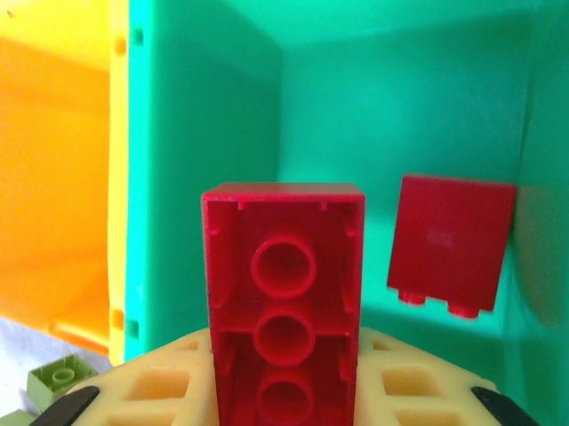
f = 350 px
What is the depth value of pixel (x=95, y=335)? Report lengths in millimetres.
About 182 millimetres from the camera.
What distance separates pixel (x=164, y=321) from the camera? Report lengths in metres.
Looks like 0.113 metres.
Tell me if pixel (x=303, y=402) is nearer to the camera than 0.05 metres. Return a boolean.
false
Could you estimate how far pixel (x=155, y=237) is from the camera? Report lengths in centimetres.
About 10.6 centimetres.
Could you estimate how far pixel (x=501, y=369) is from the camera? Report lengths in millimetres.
Looks like 128 millimetres.
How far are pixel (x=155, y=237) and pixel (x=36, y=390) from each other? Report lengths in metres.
Around 0.215 metres.
